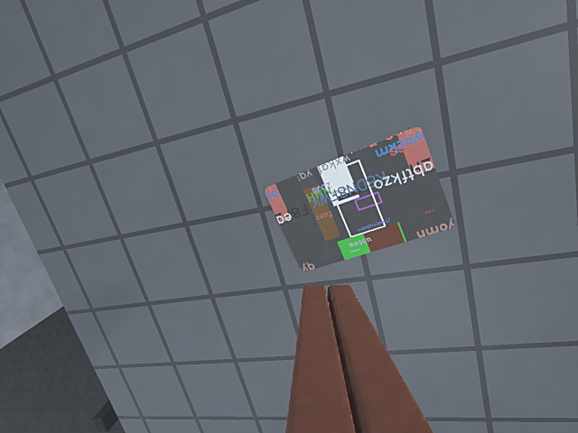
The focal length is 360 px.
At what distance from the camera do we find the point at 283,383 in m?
0.244

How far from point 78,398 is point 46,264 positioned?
5.626 ft

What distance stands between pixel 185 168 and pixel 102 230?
7.9cm

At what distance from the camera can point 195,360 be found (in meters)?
0.257

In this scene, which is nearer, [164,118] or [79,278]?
[164,118]

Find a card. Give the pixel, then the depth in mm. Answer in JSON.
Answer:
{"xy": [361, 202], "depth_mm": 189}

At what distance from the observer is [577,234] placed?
16.9 centimetres

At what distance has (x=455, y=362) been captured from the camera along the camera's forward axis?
0.207 meters

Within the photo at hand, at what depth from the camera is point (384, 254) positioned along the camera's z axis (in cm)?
19.6

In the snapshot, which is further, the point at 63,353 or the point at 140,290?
the point at 63,353

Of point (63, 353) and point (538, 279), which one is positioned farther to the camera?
point (63, 353)

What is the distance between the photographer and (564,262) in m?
0.175

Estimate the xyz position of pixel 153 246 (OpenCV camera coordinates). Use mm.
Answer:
(-87, 19, 233)

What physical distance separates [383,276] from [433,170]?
64 mm

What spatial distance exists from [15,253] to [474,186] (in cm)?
152.0

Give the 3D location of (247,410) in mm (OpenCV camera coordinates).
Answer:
(-30, 140, 261)

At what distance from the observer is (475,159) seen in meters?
0.169

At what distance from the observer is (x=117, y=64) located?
19.8 centimetres
